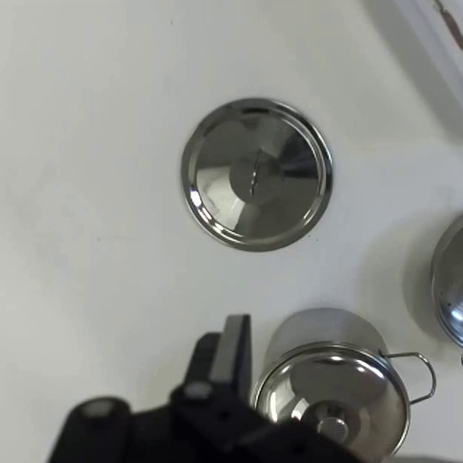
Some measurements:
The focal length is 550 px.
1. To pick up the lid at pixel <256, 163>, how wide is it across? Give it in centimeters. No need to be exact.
approx. 10 centimeters
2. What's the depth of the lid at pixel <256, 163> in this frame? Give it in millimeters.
approx. 365 millimeters
